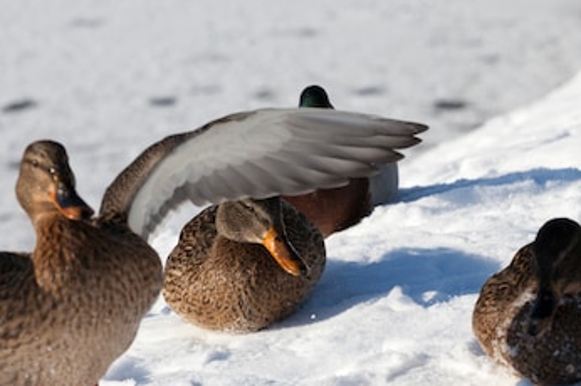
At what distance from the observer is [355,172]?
5.46 m

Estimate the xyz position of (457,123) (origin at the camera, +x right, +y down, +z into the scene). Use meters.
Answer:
(0.90, -0.37, 15.32)

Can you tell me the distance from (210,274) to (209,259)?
127mm

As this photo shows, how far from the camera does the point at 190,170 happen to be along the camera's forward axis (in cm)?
581

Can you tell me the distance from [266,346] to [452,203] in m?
1.99

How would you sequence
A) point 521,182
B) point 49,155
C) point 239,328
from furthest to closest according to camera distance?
point 521,182 > point 239,328 > point 49,155

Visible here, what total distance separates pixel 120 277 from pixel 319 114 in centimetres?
50

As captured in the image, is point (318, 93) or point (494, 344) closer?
point (494, 344)

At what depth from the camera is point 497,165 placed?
415 inches

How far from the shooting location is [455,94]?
53.2 ft

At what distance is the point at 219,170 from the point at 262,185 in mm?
173

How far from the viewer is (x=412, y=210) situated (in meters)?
9.41

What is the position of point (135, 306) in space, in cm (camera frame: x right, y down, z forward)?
(-30, 22, 558)

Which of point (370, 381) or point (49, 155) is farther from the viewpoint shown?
point (370, 381)

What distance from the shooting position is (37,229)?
5.56 meters

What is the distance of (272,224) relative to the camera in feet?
24.0

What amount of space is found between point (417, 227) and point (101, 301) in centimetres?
373

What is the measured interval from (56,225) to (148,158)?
0.96ft

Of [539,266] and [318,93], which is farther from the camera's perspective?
[318,93]

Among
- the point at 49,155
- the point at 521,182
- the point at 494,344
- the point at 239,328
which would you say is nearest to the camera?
the point at 49,155

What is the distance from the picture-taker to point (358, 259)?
872 centimetres

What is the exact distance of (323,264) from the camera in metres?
8.13

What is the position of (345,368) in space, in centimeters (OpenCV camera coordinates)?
(13, 43, 693)
